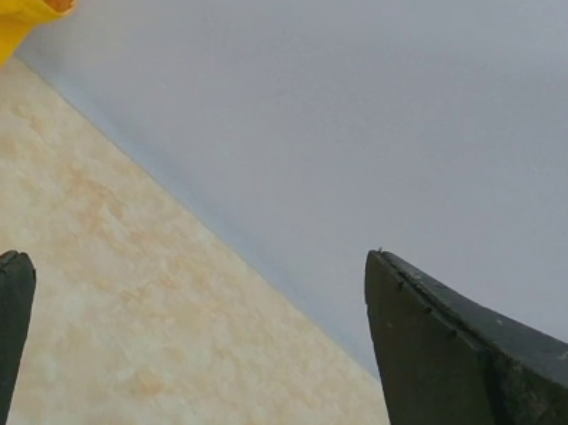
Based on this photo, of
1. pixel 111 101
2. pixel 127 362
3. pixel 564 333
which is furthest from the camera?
pixel 564 333

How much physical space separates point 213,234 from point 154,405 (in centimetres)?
26.3

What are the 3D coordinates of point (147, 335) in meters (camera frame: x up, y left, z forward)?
(-0.126, 0.141, 0.627)

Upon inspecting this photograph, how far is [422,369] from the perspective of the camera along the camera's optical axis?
0.119m

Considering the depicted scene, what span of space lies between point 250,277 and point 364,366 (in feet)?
0.898

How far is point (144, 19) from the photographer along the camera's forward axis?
0.616 metres

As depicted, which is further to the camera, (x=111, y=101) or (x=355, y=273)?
(x=355, y=273)

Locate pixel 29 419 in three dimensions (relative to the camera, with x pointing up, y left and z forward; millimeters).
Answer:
(-166, 203, 476)

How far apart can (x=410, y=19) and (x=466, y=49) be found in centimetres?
6.6

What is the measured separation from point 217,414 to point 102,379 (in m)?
0.161

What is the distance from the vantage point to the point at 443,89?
661 millimetres

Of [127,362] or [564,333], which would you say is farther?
[564,333]

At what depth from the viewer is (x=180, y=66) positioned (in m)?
0.653

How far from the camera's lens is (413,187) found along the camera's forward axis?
756 mm

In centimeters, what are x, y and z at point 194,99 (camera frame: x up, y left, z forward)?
(12.6, 10.1, 68.2)

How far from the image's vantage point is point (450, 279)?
2.834 ft

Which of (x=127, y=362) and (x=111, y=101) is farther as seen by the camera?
(x=111, y=101)

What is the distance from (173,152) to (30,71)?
0.190 m

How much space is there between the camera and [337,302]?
0.910m

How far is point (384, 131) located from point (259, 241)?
23.3 cm

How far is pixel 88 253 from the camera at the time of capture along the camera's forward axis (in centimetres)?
60.4

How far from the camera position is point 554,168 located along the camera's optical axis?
72.8 centimetres

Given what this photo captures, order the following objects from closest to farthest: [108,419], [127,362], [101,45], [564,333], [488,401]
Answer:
1. [488,401]
2. [108,419]
3. [127,362]
4. [101,45]
5. [564,333]
